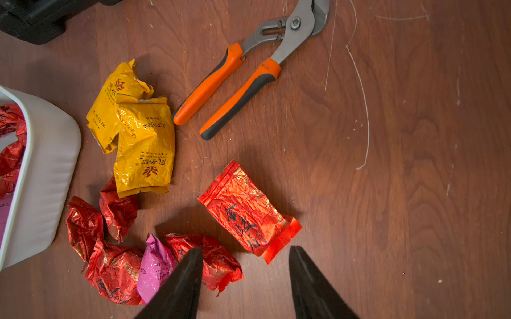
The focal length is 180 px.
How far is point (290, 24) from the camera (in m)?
0.174
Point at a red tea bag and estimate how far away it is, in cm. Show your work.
Pixel: (238, 205)
Edge pixels: (214, 180), (283, 246)
Size in the image = sqrt((283 - 214)^2 + (246 - 180)^2) = 95 px
True size: about 9.1 cm
Depth = focal length * true size / size in the image = 180 * 9.1 / 95 = 17.2 cm
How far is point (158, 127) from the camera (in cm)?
19.7
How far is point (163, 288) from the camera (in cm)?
6.8
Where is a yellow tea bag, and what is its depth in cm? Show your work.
Pixel: (144, 162)
Edge pixels: (143, 191), (146, 100)
Size in the image = sqrt((146 - 143)^2 + (191 - 100)^2) = 91 px
True size: about 9.6 cm
Depth = focal length * true size / size in the image = 180 * 9.6 / 91 = 19.0 cm
